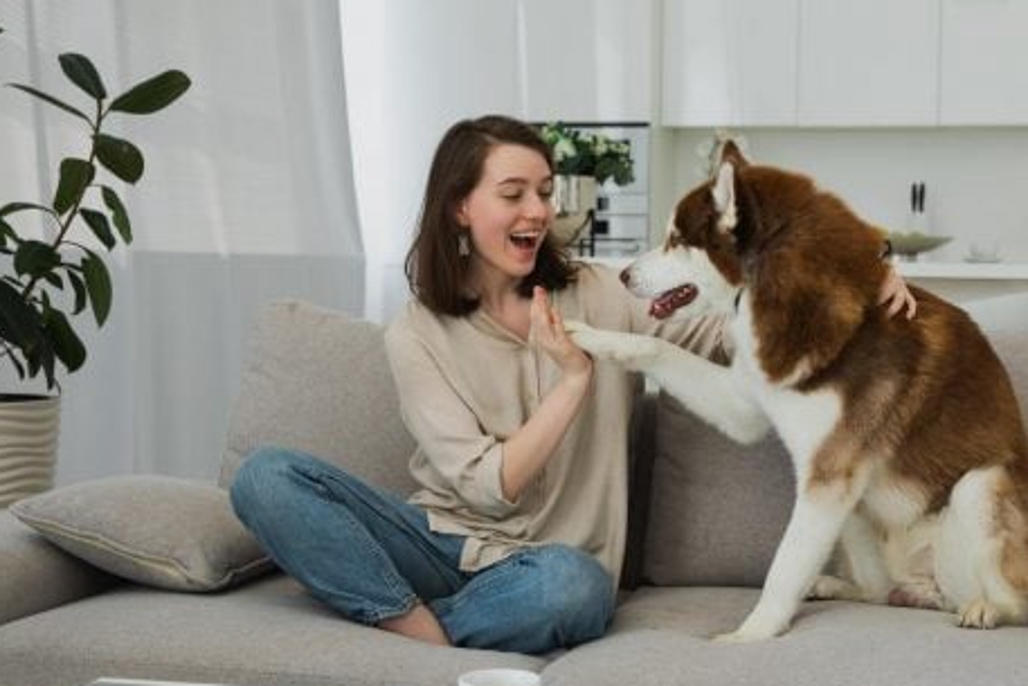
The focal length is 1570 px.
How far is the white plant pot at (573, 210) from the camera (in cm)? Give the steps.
Endpoints: (571, 174), (572, 245)
Real size ≈ 19.7 cm
Size in pixels = √((572 - 571)² + (245 - 174)²) = 71 px
Depth = focal length × real size / size in pixels = 1570 × 19.7 / 71 = 435.6 cm
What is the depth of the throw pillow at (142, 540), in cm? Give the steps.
Endpoints: (11, 512), (258, 545)
Real size ≈ 36.6 cm
Size in pixels = √((258 - 11)² + (545 - 512)²) = 249 px
Depth = focal length × real size / size in pixels = 1570 × 36.6 / 249 = 230.8 cm
